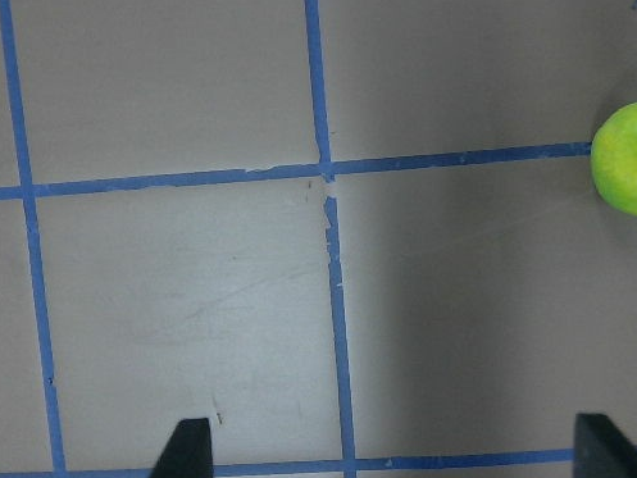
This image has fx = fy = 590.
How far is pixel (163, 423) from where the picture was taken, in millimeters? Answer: Looks like 495mm.
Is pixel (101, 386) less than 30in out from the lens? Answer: yes
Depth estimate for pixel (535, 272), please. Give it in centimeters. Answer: Roughly 45.1cm.
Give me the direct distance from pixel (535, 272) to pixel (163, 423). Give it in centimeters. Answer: That's roughly 32.0cm.
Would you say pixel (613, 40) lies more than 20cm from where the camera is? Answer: yes
